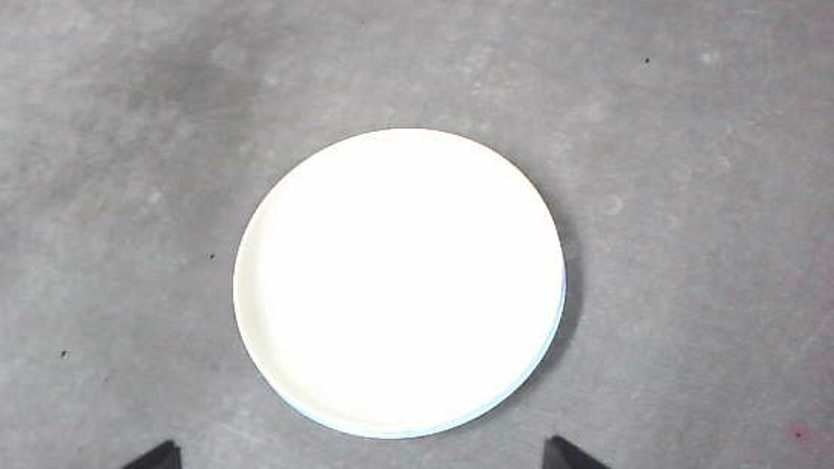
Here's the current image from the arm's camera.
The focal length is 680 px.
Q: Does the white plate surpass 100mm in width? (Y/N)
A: Y.
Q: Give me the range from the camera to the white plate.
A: Depth: 441mm.
